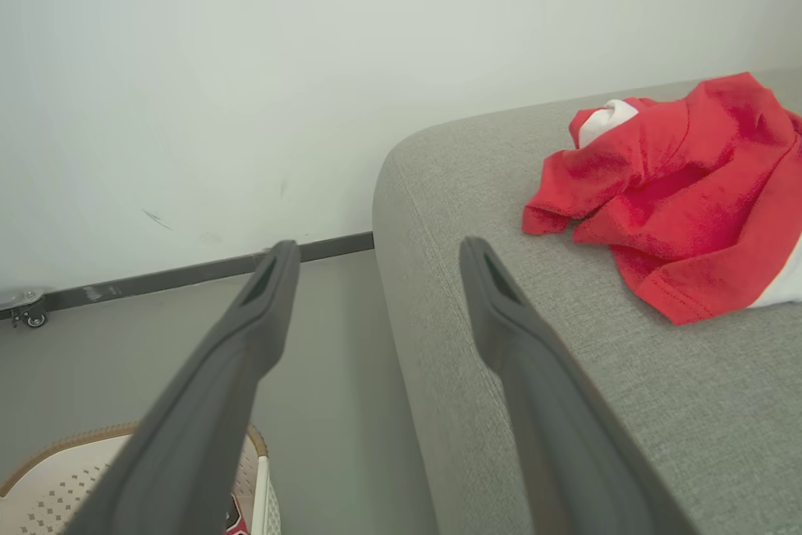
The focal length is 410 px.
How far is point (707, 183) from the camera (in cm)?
23.0
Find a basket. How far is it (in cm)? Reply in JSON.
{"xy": [38, 499], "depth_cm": 44.0}
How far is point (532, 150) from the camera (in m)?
0.398
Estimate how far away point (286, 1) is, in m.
0.625
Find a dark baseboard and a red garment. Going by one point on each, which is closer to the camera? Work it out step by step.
Dark baseboard: pixel (107, 291), depth ≈ 89.5 cm
Red garment: pixel (687, 188), depth ≈ 23.7 cm
Compare the depths: 23.7 < 89.5
Closer to the camera: red garment
